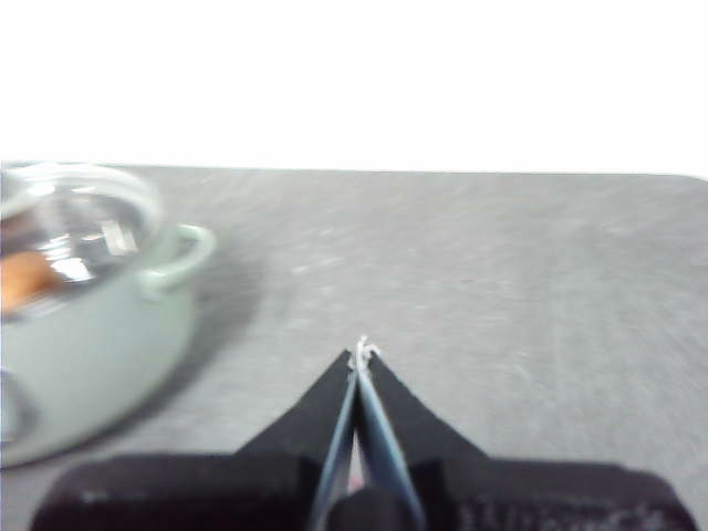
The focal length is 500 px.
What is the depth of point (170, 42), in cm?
68.7
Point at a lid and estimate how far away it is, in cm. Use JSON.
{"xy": [77, 220], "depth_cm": 44.2}
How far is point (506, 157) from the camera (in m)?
0.732
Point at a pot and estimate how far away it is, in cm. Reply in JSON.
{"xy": [92, 342], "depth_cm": 33.4}
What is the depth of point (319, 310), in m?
0.495
